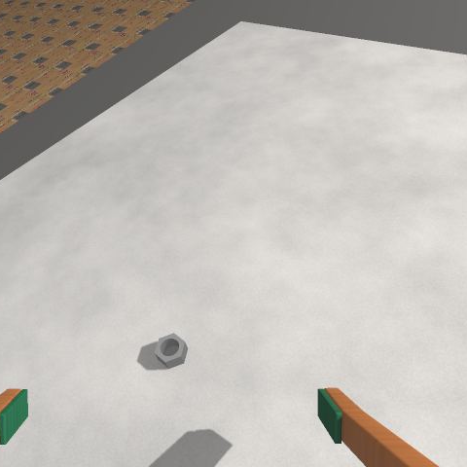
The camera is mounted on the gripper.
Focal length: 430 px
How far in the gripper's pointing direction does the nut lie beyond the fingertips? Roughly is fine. I'd say 6cm.
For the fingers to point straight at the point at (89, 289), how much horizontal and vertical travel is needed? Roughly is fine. 5cm to the left and 2cm up, then it's aligned.
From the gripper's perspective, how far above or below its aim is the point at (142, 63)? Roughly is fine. You need 21cm up.
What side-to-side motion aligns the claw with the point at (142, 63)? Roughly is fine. My estimate is 4cm to the left.
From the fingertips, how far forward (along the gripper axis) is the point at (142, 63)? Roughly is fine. 30cm along the approach axis.
